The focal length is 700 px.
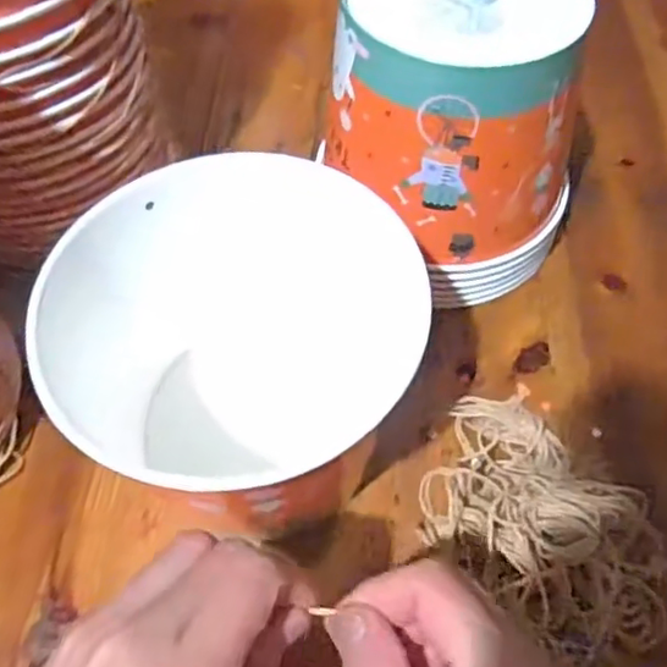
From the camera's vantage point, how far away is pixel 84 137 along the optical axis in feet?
1.337

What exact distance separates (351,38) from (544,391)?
9.14 inches

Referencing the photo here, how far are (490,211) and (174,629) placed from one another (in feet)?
0.851

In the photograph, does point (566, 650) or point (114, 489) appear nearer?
point (566, 650)

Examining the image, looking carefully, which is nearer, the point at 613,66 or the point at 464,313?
the point at 464,313

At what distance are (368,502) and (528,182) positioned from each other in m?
0.196

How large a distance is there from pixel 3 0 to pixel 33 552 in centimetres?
27.7

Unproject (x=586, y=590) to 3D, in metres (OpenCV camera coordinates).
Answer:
(0.118, 0.117, 0.331)

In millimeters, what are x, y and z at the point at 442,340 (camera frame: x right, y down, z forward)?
(69, 3, 438)

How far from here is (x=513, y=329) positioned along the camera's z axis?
17.50 inches

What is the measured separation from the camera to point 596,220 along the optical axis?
488 millimetres

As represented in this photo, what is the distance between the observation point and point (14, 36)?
351 mm

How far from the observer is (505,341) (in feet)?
1.445

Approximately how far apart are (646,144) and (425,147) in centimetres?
26.3

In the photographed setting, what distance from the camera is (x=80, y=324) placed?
331 mm

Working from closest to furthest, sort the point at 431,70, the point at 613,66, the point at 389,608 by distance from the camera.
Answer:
the point at 389,608
the point at 431,70
the point at 613,66

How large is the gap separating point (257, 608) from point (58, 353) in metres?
0.156

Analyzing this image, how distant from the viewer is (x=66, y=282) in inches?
12.84

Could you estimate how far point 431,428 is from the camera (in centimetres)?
41.1

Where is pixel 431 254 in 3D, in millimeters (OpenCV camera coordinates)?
(58, -47, 409)

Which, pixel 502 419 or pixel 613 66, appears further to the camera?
pixel 613 66

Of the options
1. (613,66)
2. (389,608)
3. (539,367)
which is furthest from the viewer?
(613,66)

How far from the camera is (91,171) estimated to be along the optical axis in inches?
16.74
